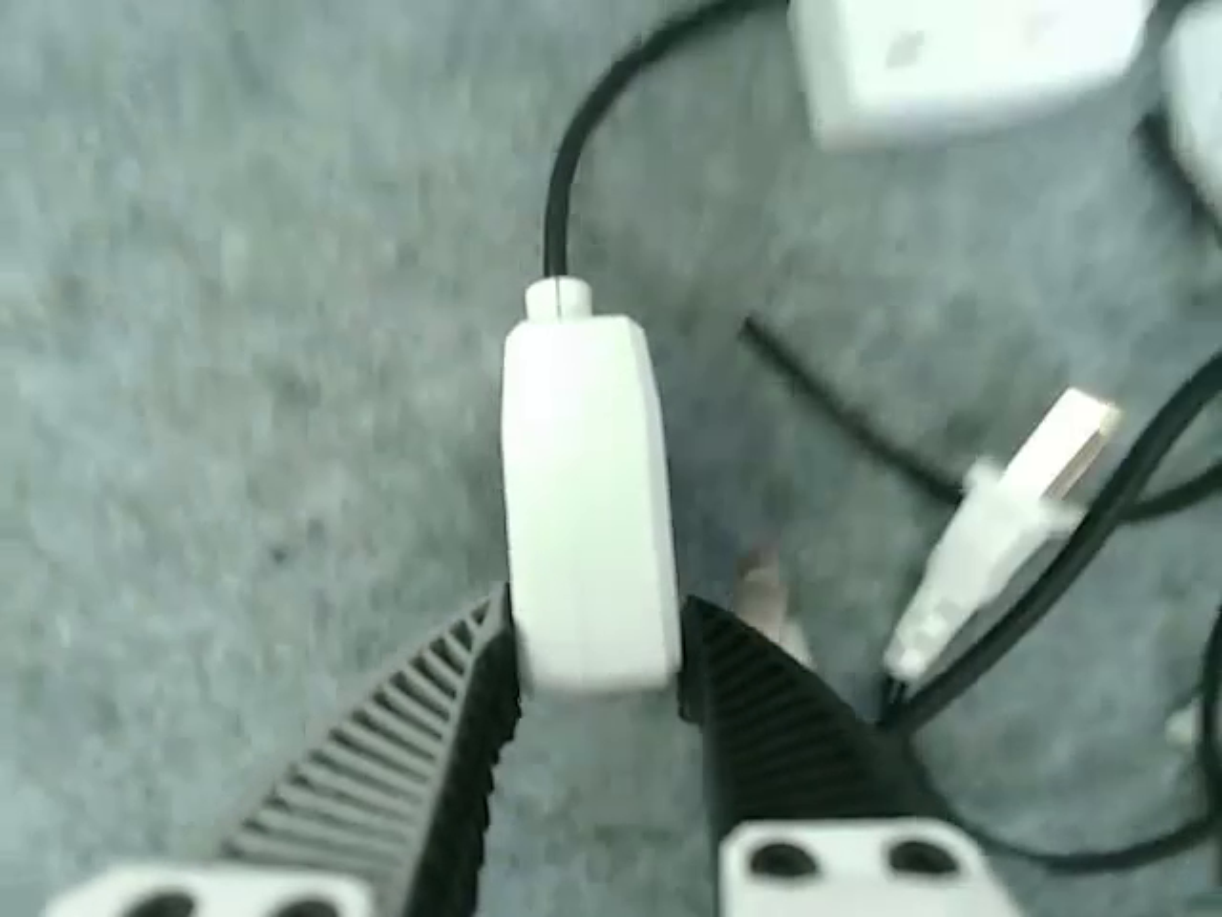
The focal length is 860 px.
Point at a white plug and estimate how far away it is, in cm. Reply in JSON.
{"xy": [892, 67], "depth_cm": 12.9}
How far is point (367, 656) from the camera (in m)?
0.135
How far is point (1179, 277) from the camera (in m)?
0.151
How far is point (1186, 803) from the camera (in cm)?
15.1
